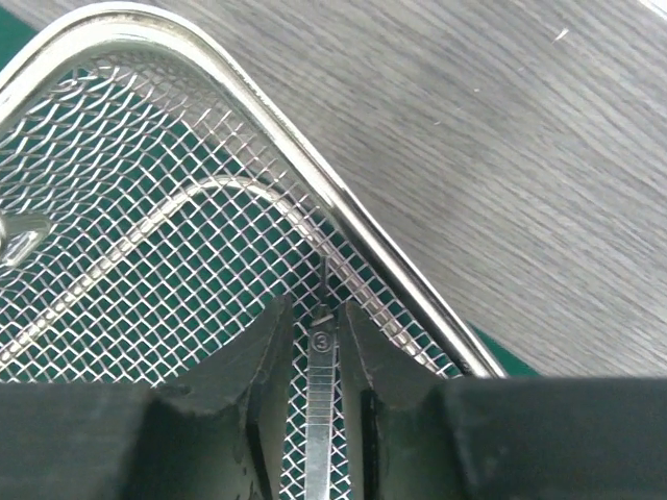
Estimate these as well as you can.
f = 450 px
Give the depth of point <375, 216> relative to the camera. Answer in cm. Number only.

15.2

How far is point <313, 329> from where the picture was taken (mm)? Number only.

155

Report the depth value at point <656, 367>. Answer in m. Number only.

0.158

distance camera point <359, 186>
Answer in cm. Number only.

15.0

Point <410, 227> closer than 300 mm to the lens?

yes

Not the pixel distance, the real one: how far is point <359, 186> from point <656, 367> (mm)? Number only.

121

